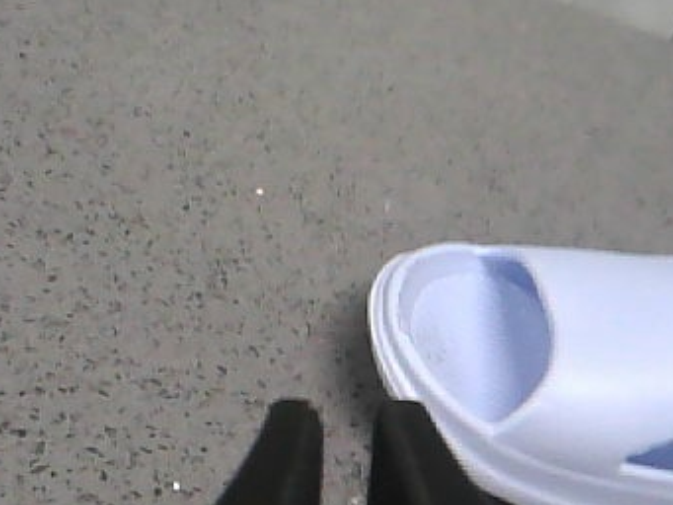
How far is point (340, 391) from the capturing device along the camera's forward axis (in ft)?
0.960

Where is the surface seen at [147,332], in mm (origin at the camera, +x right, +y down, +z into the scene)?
(-55, 23, 284)

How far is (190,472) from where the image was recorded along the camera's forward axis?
0.834 ft

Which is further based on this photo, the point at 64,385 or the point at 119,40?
the point at 119,40

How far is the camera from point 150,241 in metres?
0.311

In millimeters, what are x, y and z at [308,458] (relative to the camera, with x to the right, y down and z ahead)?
(-3, 20, 98)

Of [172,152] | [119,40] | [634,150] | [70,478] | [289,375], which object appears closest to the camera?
[70,478]

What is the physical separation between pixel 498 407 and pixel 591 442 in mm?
26

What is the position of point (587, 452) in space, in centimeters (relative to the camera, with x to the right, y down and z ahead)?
(6.7, 5.4, 26.5)

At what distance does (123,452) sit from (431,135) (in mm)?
221

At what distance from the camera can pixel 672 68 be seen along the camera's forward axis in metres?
0.584

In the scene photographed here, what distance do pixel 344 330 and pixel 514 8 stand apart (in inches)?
12.60

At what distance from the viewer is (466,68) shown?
0.484 meters

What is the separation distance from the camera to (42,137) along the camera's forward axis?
12.97 inches

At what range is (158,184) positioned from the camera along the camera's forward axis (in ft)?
1.093

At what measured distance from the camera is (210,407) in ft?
0.891

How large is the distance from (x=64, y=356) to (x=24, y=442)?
2.9 centimetres

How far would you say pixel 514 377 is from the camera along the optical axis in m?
0.284

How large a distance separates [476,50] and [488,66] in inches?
0.58

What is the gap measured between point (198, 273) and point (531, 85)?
0.254 metres

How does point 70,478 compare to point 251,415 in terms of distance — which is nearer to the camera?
point 70,478

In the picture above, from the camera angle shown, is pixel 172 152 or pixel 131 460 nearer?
pixel 131 460

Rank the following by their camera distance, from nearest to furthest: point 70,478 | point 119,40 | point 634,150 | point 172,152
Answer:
point 70,478 < point 172,152 < point 119,40 < point 634,150
